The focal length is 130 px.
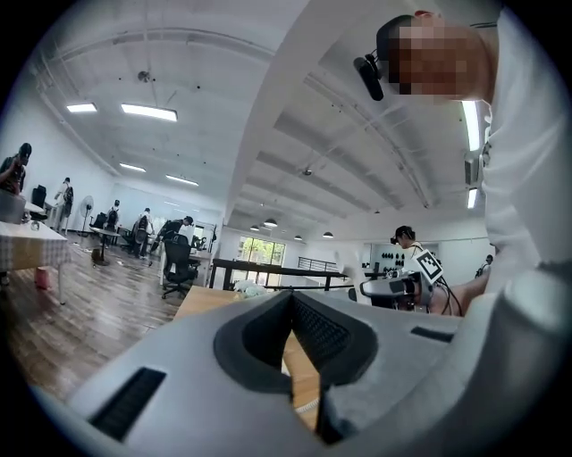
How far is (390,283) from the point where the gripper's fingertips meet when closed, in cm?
19.2

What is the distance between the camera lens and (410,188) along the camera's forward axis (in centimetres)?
333.8

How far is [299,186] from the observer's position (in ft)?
16.088

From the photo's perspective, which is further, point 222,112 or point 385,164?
point 385,164

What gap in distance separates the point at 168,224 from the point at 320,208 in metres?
5.503

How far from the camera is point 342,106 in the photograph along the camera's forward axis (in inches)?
61.27

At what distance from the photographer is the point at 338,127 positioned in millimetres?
2223

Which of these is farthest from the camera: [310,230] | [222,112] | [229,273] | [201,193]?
[310,230]

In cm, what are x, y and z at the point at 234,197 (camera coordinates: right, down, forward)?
(-119.7, -62.8, 285.8)

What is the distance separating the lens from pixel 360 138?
7.666 ft

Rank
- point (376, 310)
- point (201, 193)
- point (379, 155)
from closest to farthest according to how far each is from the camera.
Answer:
point (376, 310) < point (379, 155) < point (201, 193)

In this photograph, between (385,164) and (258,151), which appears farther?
(385,164)

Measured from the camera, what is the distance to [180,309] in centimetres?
58.7

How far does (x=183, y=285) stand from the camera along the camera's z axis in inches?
84.45

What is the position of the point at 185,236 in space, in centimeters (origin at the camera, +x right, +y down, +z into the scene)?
(-172.1, 18.9, 193.7)

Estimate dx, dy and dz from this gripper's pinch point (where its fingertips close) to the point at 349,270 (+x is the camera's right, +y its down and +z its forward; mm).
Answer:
(112, 36, 137)

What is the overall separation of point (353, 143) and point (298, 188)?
9.225 feet

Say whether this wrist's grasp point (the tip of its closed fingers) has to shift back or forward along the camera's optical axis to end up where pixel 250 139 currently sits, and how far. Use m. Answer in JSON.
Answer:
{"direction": "forward", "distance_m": 1.016}

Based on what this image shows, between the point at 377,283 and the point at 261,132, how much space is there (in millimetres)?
1300

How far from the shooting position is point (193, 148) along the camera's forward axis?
3346 mm

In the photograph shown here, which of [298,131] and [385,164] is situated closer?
[298,131]

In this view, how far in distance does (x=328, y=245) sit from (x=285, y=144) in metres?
5.026

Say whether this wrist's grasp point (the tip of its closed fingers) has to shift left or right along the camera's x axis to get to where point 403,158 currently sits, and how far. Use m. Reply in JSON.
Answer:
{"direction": "right", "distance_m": 2.419}

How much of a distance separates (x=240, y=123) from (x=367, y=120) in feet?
8.327

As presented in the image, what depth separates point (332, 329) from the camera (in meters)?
0.064

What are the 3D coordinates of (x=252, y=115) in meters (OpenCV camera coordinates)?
(-0.276, -0.853, 0.851)

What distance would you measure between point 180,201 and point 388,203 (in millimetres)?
7966
